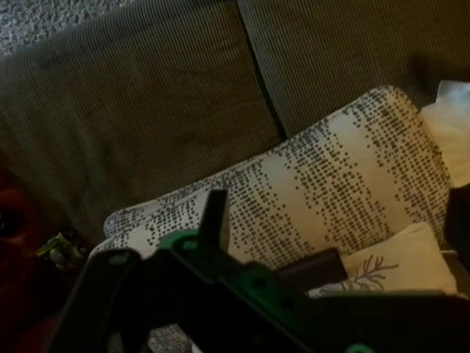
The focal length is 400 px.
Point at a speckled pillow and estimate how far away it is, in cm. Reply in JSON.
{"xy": [350, 182], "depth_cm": 58.5}
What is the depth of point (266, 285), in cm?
9.1
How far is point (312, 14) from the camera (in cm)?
66.6
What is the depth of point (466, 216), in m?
0.144
